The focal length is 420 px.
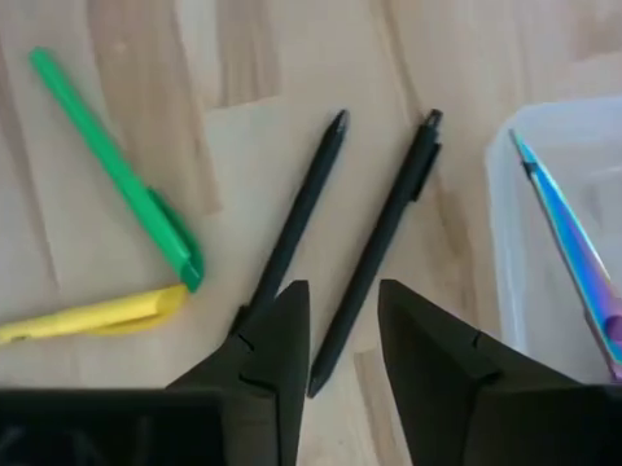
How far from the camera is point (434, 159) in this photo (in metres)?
0.20

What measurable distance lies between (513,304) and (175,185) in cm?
17.0

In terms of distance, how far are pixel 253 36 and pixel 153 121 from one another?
0.06 m

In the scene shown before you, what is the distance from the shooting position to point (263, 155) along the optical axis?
201 mm

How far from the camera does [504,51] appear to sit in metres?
0.20

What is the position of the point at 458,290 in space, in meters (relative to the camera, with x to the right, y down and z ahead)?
(0.069, 0.027, 0.198)

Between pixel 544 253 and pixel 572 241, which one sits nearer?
pixel 572 241

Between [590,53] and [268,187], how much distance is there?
16.4cm

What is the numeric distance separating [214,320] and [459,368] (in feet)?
0.51

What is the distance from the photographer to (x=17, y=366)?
8.04 inches

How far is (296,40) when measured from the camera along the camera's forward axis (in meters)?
0.20

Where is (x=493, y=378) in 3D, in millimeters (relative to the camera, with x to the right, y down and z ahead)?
(26, 21, 60)

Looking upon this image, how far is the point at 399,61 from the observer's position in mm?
199

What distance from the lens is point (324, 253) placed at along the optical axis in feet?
0.66

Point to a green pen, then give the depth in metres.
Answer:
(114, 168), 0.193 metres

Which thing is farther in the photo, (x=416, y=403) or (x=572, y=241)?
(x=572, y=241)

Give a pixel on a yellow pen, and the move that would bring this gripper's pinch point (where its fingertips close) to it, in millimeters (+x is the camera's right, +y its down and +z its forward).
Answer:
(43, 325), offset (-135, 24, 85)

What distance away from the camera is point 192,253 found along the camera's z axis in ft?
0.64

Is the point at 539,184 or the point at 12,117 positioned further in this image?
the point at 12,117
